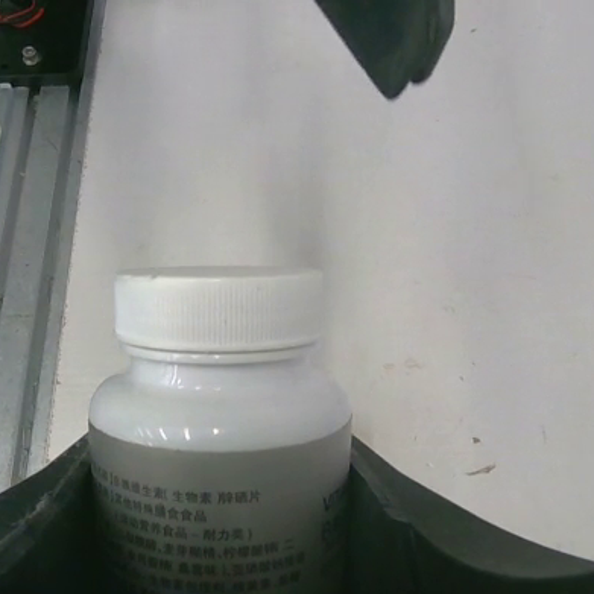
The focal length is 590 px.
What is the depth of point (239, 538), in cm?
9.6
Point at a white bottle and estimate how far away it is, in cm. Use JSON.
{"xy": [221, 436], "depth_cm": 9.3}
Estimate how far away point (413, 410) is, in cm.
32.1
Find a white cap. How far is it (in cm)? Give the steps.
Position in the image: (170, 310)
Edges: (116, 310), (321, 310)
Apparent span = 321 - 116 = 205 px
True span ≈ 3.6 cm
Distance from the camera = focal length * true span / apparent span = 590 * 3.6 / 205 = 10.4 cm
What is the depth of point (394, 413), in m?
0.32
